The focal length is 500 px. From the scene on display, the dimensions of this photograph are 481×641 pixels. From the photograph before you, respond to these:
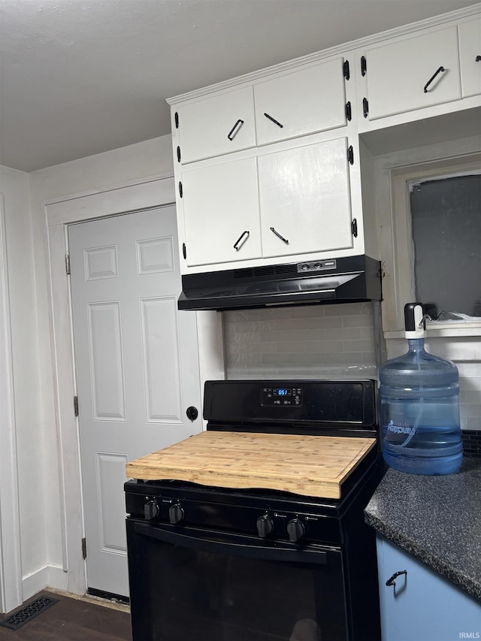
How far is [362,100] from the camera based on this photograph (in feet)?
5.52

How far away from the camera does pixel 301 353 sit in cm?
215

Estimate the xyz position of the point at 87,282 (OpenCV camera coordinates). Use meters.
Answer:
(-0.83, -0.20, 2.72)

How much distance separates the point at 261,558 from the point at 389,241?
1.26 metres

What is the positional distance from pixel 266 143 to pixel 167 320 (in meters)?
1.05

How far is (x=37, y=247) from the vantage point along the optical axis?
9.33 feet

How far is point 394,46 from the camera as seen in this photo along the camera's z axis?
1.63 m

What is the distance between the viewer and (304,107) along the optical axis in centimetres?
176

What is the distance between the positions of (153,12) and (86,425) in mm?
2026

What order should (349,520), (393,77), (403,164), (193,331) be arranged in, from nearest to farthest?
(349,520) → (393,77) → (403,164) → (193,331)

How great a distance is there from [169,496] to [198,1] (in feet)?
4.90

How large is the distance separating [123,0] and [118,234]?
1.32 metres

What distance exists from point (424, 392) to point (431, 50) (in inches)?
44.0

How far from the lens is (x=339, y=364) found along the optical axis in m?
2.07

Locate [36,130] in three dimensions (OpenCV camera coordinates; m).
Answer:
(-0.93, -0.87, 2.29)

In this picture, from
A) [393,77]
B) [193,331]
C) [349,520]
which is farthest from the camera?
[193,331]

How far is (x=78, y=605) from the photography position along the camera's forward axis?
257cm

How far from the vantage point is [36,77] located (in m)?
1.81

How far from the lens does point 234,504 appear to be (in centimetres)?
147

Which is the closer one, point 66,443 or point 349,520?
point 349,520

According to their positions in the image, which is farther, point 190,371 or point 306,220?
point 190,371

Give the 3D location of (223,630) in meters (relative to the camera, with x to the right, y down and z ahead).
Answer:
(-0.05, 0.94, 1.52)

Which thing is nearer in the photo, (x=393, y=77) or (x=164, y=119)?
(x=393, y=77)
